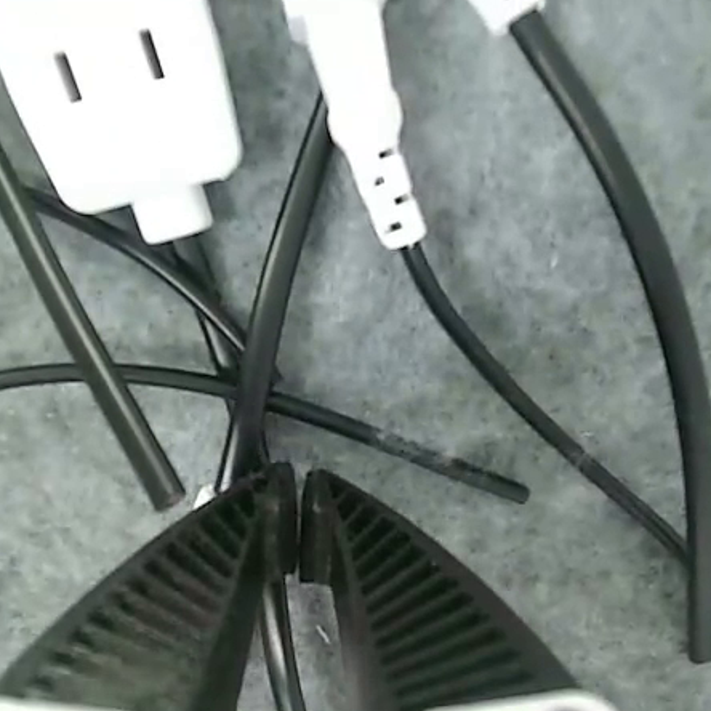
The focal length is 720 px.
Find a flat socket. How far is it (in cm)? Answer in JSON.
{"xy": [124, 93], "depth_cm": 10.2}
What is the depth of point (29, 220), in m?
0.107
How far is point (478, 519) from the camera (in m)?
0.135
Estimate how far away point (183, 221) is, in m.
0.116
